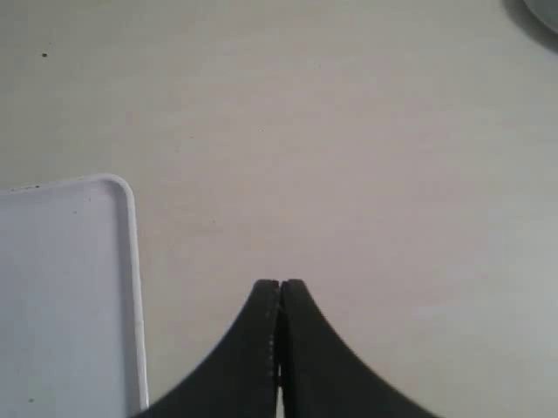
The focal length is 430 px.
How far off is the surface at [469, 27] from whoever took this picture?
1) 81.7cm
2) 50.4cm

2) 50.4cm

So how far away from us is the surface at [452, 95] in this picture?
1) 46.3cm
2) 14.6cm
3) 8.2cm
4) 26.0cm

1) 46.3cm

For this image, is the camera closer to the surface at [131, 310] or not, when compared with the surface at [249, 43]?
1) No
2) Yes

2) Yes

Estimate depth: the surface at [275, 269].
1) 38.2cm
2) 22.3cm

1) 38.2cm

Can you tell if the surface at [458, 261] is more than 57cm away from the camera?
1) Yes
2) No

2) No

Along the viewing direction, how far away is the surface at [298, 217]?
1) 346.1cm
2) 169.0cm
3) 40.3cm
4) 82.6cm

3) 40.3cm

